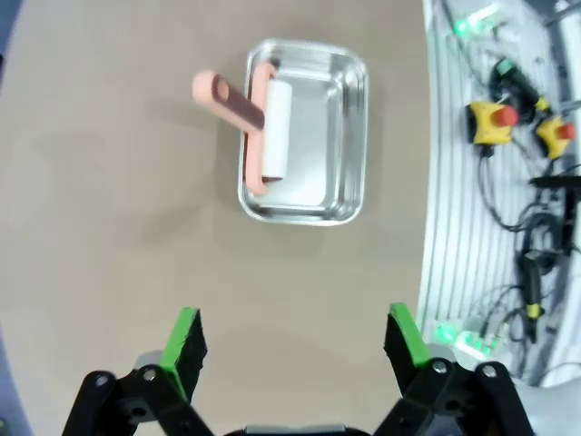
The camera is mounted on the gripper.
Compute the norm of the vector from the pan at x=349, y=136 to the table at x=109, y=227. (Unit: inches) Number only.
11.5
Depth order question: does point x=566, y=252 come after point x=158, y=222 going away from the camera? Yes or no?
Yes
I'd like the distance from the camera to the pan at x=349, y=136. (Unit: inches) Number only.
14.0
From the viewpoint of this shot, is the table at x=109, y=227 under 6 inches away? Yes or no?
No
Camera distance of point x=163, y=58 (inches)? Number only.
13.2
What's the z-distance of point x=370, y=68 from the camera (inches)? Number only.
15.0
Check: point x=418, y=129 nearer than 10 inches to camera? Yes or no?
No
